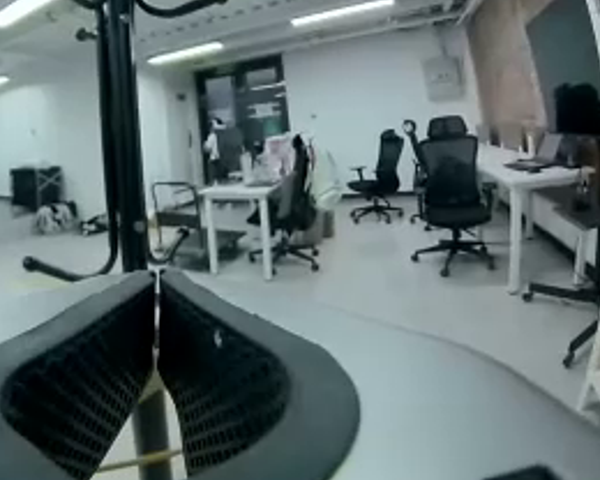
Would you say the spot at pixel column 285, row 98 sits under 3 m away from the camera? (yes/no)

no

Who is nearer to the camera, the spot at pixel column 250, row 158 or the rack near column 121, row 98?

the rack near column 121, row 98

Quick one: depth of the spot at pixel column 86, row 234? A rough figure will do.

4.2 m

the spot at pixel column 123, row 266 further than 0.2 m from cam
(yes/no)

yes

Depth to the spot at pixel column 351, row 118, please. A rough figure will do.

5.2 m

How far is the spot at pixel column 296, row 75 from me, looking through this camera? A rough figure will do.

5.1 m

